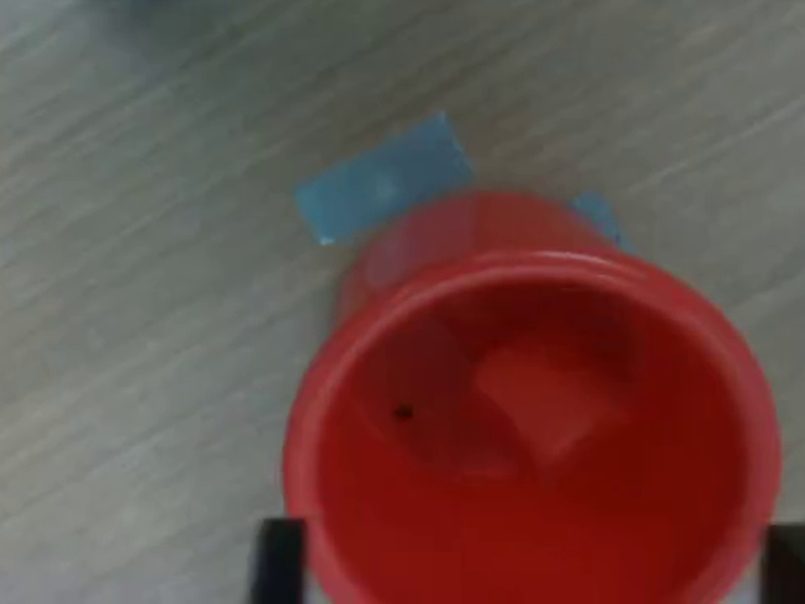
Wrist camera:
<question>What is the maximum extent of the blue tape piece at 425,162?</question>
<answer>4.3 cm</answer>
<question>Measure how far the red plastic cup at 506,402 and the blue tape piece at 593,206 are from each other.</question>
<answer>5.6 cm</answer>
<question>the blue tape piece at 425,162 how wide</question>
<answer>1.8 cm</answer>
